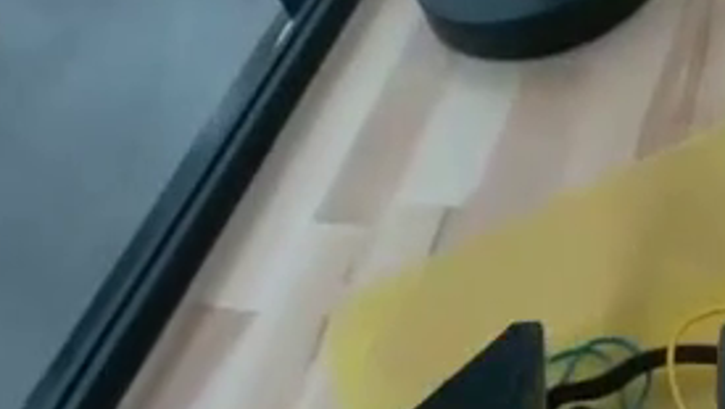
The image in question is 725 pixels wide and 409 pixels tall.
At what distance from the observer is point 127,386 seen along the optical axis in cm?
43.5

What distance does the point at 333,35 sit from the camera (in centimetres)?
54.8

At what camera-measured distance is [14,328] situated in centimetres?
194.9

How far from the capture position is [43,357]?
1851 mm

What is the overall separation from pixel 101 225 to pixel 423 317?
1815 mm

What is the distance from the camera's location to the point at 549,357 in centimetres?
33.2

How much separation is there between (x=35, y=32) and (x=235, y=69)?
885mm

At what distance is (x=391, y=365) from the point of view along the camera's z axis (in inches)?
13.02

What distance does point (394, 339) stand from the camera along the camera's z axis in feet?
1.072

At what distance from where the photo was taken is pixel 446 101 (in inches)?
18.35

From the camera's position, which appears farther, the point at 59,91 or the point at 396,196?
the point at 59,91

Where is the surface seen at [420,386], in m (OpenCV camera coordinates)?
(0.024, 0.073, 0.347)

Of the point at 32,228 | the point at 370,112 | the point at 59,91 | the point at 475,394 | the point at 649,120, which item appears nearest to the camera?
the point at 475,394

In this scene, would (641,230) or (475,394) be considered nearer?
(475,394)

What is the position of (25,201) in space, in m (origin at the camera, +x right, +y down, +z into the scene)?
(-0.775, -0.005, 2.243)

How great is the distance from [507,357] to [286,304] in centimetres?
33.7

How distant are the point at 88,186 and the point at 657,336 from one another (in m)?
1.994

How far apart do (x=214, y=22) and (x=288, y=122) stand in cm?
197.4

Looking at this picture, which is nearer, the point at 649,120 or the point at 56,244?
the point at 649,120

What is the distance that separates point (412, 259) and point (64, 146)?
206.7 cm

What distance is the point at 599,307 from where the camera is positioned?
33.5 centimetres

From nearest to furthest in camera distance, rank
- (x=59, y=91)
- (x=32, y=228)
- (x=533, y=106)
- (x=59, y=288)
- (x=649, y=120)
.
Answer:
1. (x=649, y=120)
2. (x=533, y=106)
3. (x=59, y=288)
4. (x=32, y=228)
5. (x=59, y=91)

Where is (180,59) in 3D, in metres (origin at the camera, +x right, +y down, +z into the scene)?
(-0.450, -0.374, 2.362)
